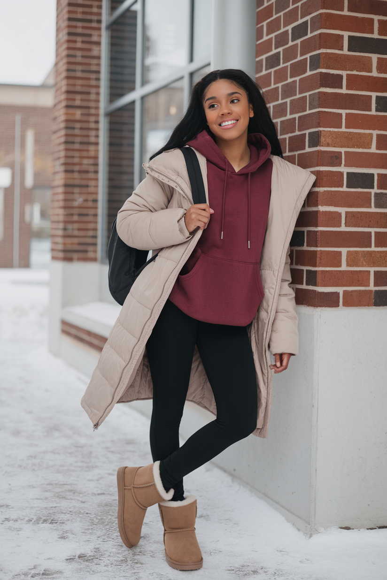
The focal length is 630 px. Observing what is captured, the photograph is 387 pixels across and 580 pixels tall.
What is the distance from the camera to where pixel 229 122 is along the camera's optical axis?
99.3 inches

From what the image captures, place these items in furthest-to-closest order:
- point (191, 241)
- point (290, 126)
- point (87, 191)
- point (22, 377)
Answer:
point (87, 191) → point (22, 377) → point (290, 126) → point (191, 241)

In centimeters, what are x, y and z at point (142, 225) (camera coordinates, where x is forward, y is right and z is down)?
(245, -20, -25)

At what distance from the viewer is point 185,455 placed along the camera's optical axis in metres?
2.52

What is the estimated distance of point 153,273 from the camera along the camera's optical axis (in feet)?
8.14

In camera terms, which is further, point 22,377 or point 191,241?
point 22,377

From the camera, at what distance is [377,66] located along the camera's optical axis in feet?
9.36

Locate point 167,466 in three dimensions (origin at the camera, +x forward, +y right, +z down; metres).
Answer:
(2.55, -0.10, 0.71)

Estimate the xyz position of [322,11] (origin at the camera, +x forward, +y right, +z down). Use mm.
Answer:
(2746, 562, -1208)

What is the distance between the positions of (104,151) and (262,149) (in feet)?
16.2

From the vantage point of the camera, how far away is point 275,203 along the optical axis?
2.60 metres

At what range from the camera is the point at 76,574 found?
96.2 inches

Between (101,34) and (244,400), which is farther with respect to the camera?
(101,34)

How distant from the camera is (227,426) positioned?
2.52 meters

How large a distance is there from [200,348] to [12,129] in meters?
26.8

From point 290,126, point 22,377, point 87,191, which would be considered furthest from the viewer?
point 87,191

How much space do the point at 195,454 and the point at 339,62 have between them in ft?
5.89

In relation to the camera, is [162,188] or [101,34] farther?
[101,34]

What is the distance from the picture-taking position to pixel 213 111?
2.55 metres

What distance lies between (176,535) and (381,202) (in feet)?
5.60

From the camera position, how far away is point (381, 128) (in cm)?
287

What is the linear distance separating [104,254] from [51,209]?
1.04 metres

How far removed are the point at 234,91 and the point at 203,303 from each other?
0.87 metres
